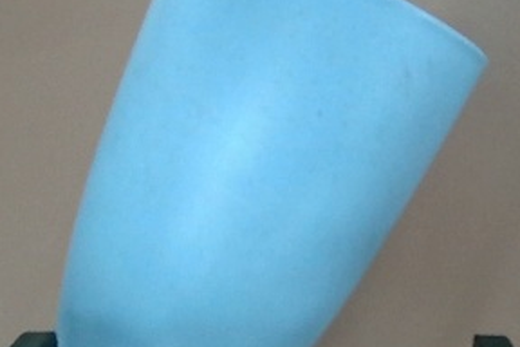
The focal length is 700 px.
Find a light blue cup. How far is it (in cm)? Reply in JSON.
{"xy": [289, 100], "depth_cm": 15.9}
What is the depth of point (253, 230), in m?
0.164
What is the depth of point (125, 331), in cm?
17.2
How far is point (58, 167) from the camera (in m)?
0.609
